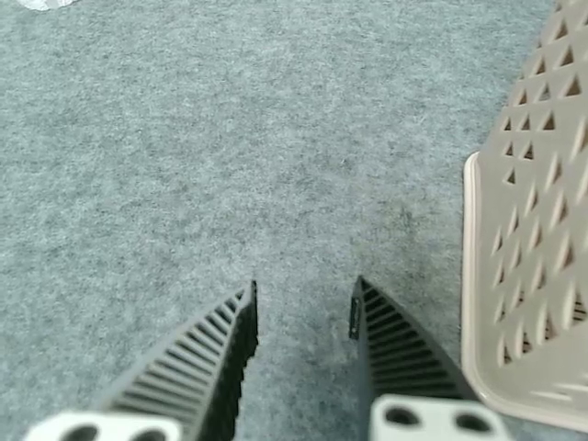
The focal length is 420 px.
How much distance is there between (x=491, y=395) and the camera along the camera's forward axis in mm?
145

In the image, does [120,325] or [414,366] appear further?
[120,325]

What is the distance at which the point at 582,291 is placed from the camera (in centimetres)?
10.1

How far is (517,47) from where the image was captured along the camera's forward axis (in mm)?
262

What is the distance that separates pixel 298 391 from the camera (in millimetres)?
166

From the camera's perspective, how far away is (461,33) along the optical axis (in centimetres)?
26.5

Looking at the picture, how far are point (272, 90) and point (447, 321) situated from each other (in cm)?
15.0

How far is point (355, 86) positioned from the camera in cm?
24.0

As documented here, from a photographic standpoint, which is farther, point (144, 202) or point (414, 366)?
point (144, 202)

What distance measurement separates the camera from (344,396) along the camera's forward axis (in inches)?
6.56

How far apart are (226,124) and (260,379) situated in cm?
12.9

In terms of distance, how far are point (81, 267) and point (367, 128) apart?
157 millimetres

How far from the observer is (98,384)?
16.4 cm

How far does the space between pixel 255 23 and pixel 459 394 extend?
246 mm

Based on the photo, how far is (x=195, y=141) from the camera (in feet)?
0.71

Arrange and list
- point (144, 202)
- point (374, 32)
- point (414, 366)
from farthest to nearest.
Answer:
point (374, 32) > point (144, 202) > point (414, 366)

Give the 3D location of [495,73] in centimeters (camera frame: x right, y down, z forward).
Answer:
(12.6, -8.5, 25.1)

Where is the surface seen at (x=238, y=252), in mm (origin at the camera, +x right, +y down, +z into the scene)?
(-21, 17, 191)

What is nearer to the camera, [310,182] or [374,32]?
[310,182]

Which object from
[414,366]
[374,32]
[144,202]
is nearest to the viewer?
[414,366]

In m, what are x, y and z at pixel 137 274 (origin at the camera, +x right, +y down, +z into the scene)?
(-0.065, 0.026, 0.184)

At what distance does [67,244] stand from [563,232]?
0.19 meters

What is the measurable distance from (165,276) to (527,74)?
0.542ft
